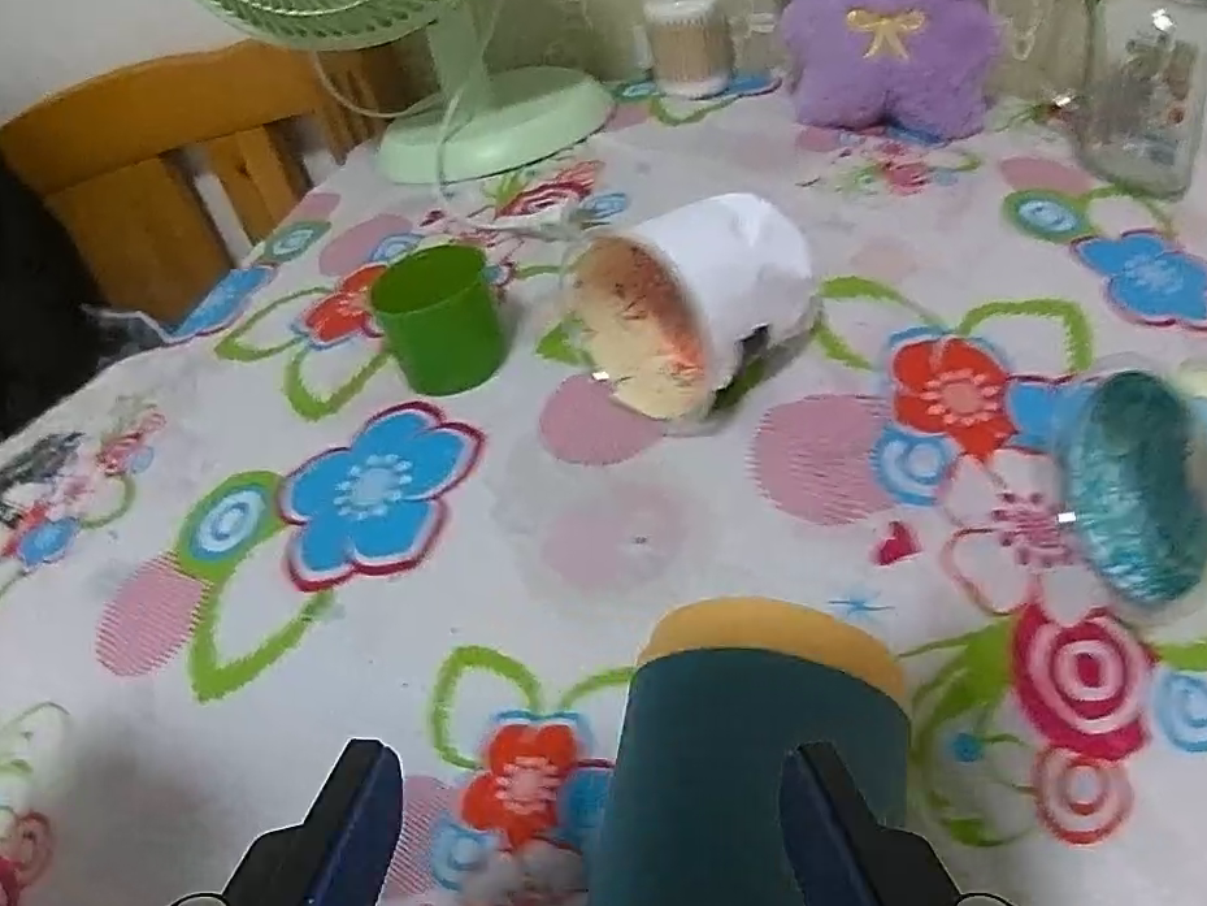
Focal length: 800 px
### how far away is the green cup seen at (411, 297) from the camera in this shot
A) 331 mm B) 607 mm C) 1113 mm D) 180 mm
A

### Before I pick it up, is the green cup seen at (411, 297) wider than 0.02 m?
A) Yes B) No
A

